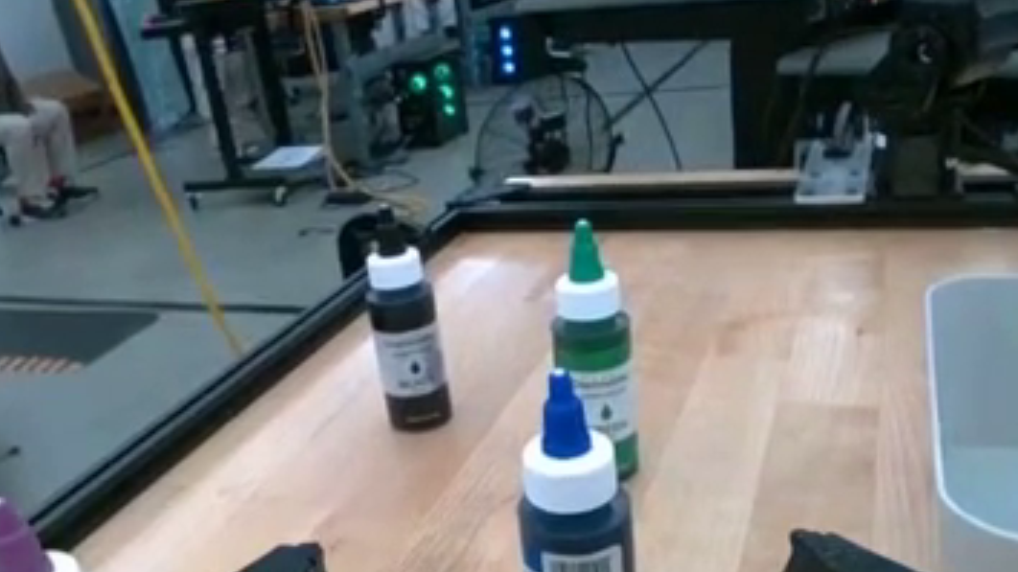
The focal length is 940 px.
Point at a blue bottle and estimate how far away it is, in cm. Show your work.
Pixel: (573, 507)
Opposite edges: (525, 552), (631, 540)
Apparent span = √((631 - 525)² + (552 - 540)²) = 107 px
True span ≈ 3.2 cm
Depth = focal length × true span / apparent span = 940 × 3.2 / 107 = 28.1 cm
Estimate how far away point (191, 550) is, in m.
0.432
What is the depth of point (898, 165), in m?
0.674
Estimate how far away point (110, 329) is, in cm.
313.8
